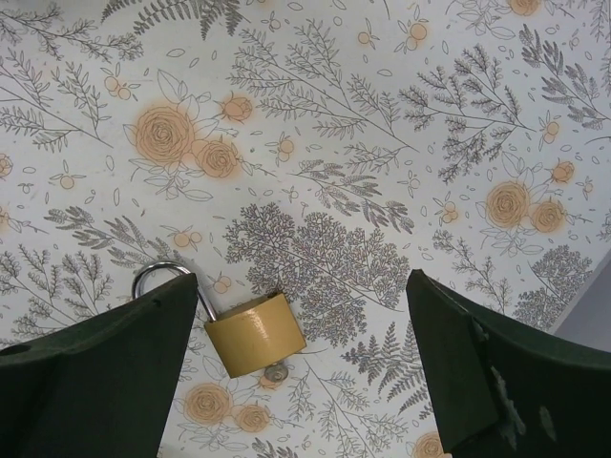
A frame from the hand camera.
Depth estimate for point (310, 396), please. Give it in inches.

12.8 in

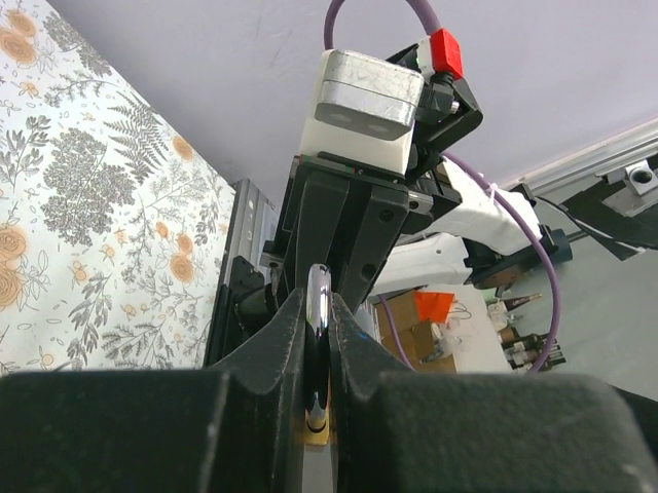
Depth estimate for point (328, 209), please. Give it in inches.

8.0 in

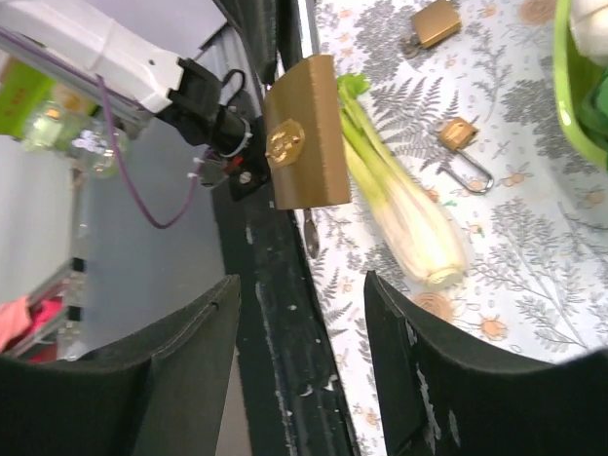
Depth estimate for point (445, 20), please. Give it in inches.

16.8 in

